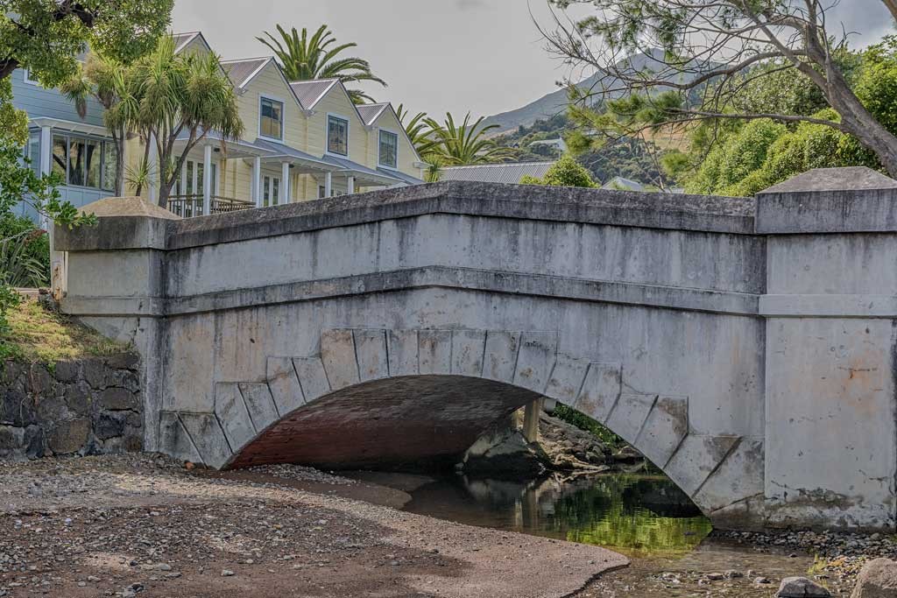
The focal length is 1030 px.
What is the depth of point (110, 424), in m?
10.375
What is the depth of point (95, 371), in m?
10.289
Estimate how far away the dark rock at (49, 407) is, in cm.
990.6
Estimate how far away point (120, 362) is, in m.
10.562
